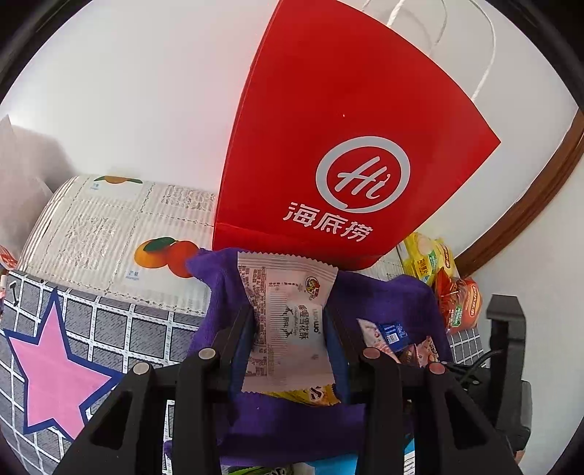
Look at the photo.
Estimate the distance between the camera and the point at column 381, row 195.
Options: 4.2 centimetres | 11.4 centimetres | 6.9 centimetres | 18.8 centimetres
18.8 centimetres
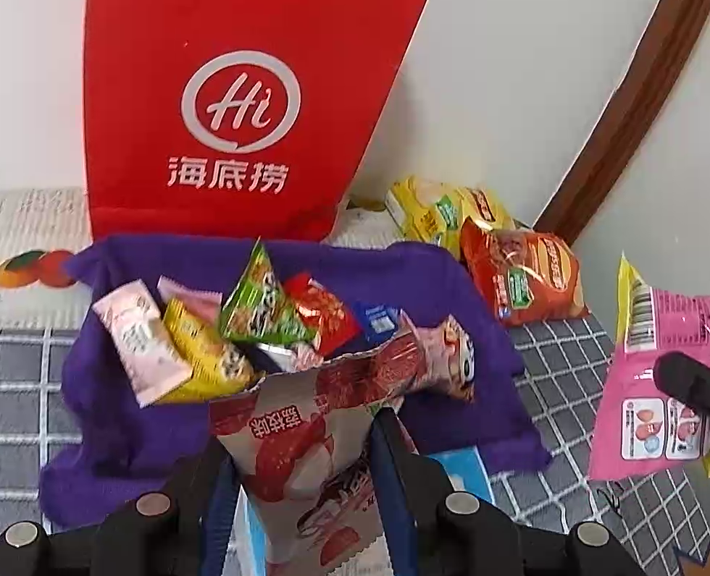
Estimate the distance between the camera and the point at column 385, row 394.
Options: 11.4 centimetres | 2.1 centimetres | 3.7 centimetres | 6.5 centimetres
11.4 centimetres
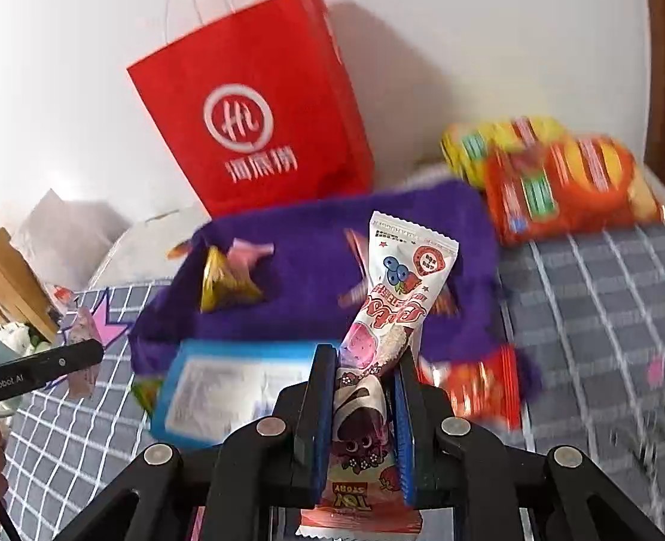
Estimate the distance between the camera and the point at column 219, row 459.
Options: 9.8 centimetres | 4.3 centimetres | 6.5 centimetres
6.5 centimetres
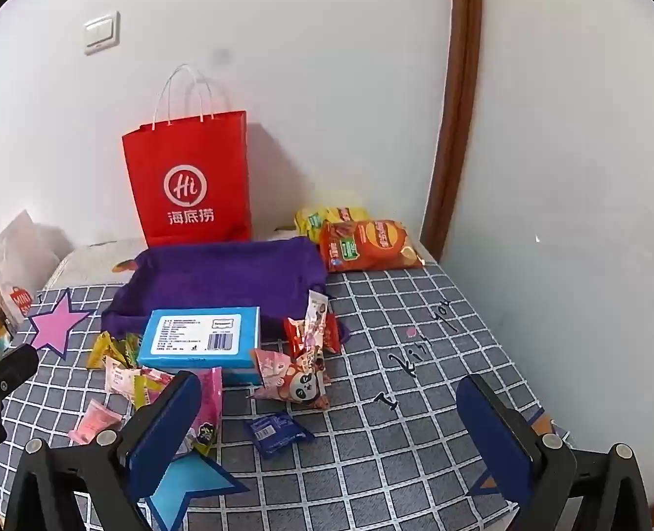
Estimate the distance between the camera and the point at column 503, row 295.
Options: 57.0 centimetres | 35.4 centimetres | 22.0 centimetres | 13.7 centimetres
57.0 centimetres
